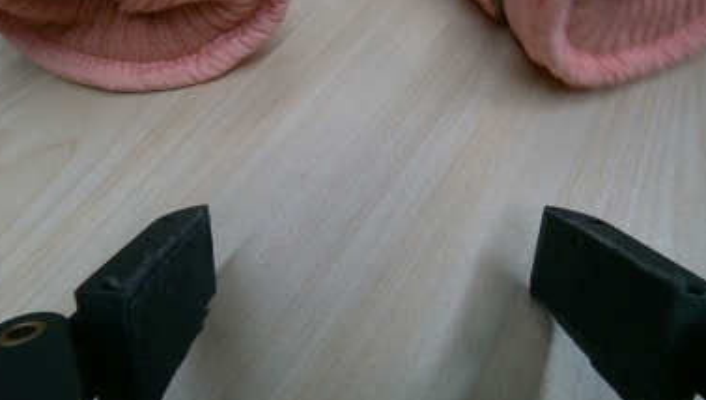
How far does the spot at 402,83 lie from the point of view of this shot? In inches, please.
5 inches.
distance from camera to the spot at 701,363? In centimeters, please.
6 centimeters.
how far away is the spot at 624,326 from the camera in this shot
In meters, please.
0.07 meters.
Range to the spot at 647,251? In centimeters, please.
7 centimeters.
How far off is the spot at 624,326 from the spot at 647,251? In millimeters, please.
13 millimeters.
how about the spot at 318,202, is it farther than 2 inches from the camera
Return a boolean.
True
